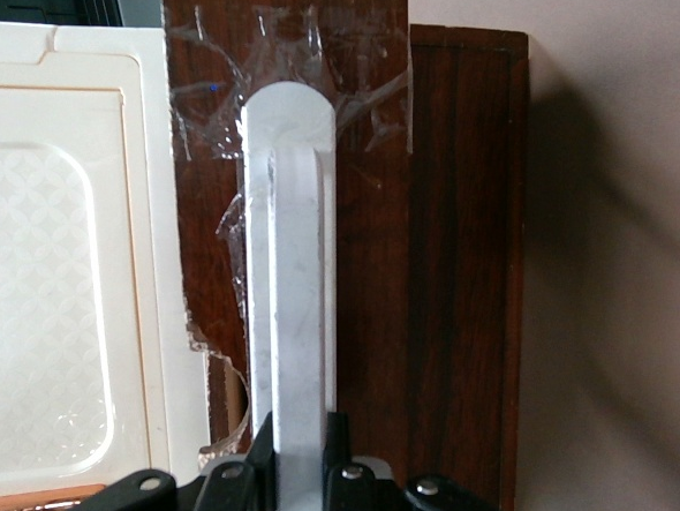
Measured point to point, point (241,442) and the white bar handle seen at (291,276) are eight centimetres apart.
The distance from the camera to point (677,300) is nineteen centimetres.
Taking depth into account, point (522,6) and point (140,60) are twenty-four centimetres apart.
The difference in camera distance, point (642,257) minus the white bar handle seen at (291,276), is nine centimetres.
Taking point (241,442) as the reference, point (140,60) is farther away by ten centimetres.
The nearer to the camera, of point (522,6) and point (376,150), is point (376,150).
In the real scene, point (315,87) and point (677,300) are separated by seventeen centimetres, point to point.
